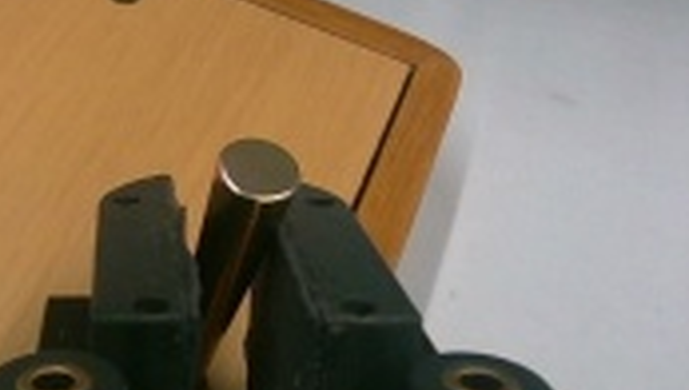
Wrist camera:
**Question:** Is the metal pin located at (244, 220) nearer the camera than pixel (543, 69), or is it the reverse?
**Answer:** metal pin located at (244, 220)

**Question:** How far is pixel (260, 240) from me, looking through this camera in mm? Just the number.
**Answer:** 88

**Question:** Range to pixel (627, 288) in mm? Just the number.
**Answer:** 173

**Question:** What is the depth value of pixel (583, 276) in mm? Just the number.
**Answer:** 172

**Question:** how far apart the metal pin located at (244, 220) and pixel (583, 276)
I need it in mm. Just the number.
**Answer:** 102

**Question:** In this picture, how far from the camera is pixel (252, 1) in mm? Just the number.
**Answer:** 163

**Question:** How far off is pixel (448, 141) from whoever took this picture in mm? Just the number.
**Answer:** 187

